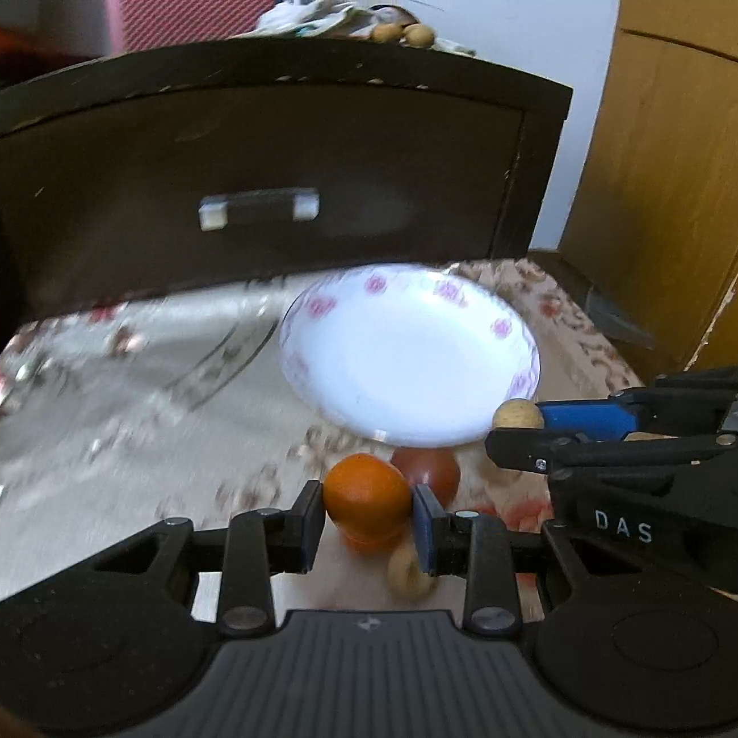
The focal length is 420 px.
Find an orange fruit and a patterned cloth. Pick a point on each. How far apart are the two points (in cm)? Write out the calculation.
Orange fruit: at (367, 500), depth ≈ 14.0 cm
Patterned cloth: at (137, 397), depth ≈ 27.4 cm
Difference across the image ≈ 17.0 cm
Depth difference = 27.4 − 14.0 = 13.4 cm
Total distance = √(difference across the image² + depth difference²) = √(17.0² + 13.4²) = 21.6 cm
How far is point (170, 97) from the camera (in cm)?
22.0
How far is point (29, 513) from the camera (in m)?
0.20
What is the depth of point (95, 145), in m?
0.22
